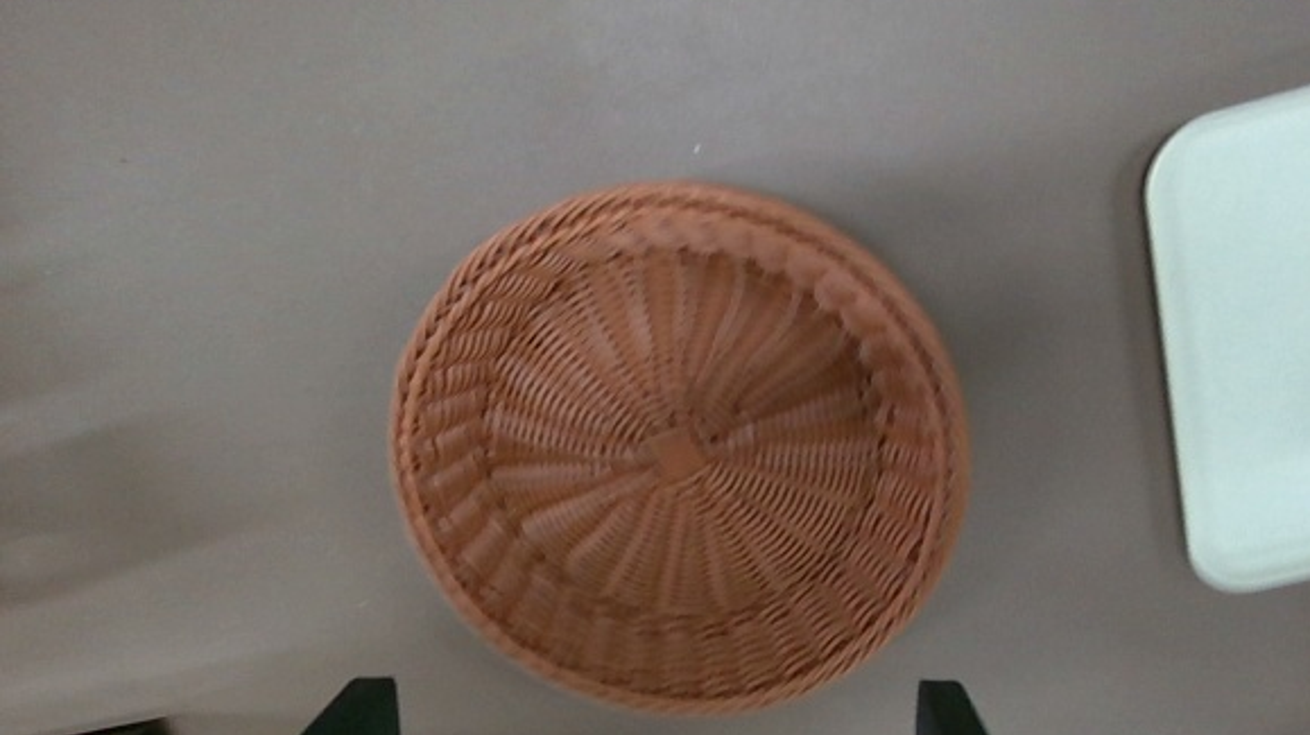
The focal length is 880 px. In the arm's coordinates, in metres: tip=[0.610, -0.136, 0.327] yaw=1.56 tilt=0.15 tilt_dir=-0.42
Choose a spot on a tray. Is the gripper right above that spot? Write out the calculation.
Tray: pixel (1302, 344)
Where the gripper would land: (739, 332)
Offset right in the picture ≈ 0.299 m
Offset up in the picture ≈ -0.008 m
Picture right, in the arm's axes = (cos(yaw), sin(yaw)) = (cos(1.56), sin(1.56)) = (0.011, 1.000)
Picture up, in the arm's axes = (-sin(yaw), cos(yaw)) = (-1.000, 0.011)
Move = offset right × picture right + offset up × picture up = 0.299 × (0.011, 1.000) + (-0.008) × (-1.000, 0.011) = (0.011, 0.299) m
New position = tip + move = (0.610, -0.136) + (0.011, 0.299) = (0.621, 0.163) m
Length of the move = √(0.011² + 0.299²) = 0.299 m
Lined up (within 0.02 m)? 0.299 ≥ 0.02, so no
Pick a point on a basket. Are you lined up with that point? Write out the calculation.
Basket: pixel (679, 439)
Where the gripper would land: (739, 332)
Offset right in the picture ≈ -0.033 m
Offset up in the picture ≈ -0.061 m
Picture right, in the arm's axes = (cos(yaw), sin(yaw)) = (cos(1.56), sin(1.56)) = (0.011, 1.000)
Picture up, in the arm's axes = (-sin(yaw), cos(yaw)) = (-1.000, 0.011)
Move = offset right × picture right + offset up × picture up = -0.033 × (0.011, 1.000) + (-0.061) × (-1.000, 0.011) = (0.061, -0.034) m
New position = tip + move = (0.610, -0.136) + (0.061, -0.034) = (0.671, -0.170) m
Length of the move = √(0.061² + (-0.034)²) = 0.070 m
Lined up (within 0.02 m)? 0.070 ≥ 0.02, so no
